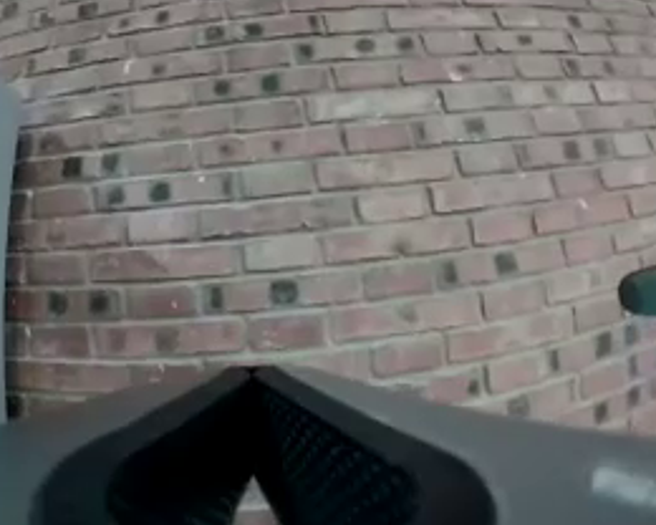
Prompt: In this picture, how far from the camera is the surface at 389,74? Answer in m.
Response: Estimated at 0.619 m.

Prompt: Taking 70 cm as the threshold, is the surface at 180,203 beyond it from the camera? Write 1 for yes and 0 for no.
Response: 0

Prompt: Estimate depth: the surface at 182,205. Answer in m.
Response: 0.559 m from the camera.

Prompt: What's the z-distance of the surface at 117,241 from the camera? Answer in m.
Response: Roughly 0.541 m from the viewpoint.

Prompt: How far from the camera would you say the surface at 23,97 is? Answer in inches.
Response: It's 20.5 in away.

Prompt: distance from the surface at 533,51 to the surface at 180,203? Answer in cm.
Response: They're about 73.4 cm apart.

